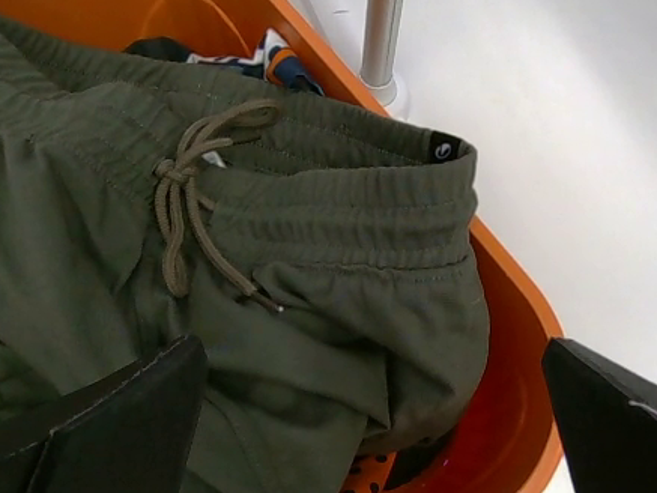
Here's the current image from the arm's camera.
Input: How far into the scene is the orange basket at pixel <511, 311>, counting from the camera? No need to be exact.
Output: 277 millimeters
Input: Can you measure the surface at <560, 359> to the orange basket at pixel <511, 311>? No need to be exact.
Output: 144 millimeters
Input: The surface at <188, 492> is how far from the olive shorts at pixel <278, 259>? No need to be exact.
Output: 108 millimeters
Input: In this picture, how far from the camera is the olive shorts at pixel <278, 259>? No need to be exact.
Output: 281 millimeters
Input: Range to the surface at <311, 187>? No need to be exact.
Output: 277 millimeters
